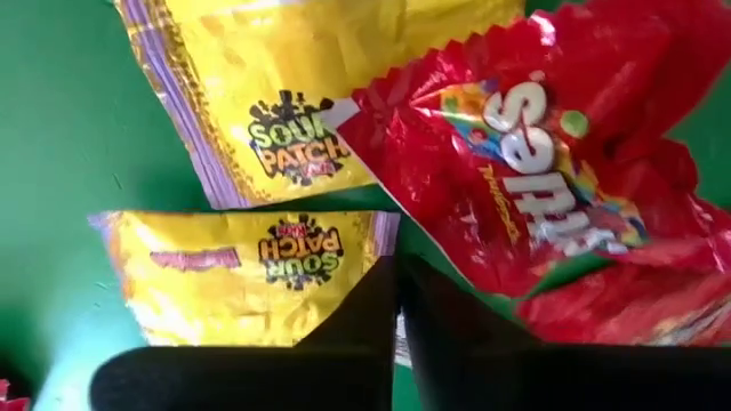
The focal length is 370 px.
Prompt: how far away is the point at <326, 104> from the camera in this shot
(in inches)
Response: roughly 3.3in

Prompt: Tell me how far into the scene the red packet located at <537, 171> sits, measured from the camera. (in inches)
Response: roughly 3.0in

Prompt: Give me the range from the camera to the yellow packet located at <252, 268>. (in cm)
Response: roughly 10.7cm

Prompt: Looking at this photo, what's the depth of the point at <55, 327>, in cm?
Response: roughly 14.0cm

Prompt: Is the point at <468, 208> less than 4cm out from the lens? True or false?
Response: false

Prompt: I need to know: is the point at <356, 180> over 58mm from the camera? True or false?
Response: true

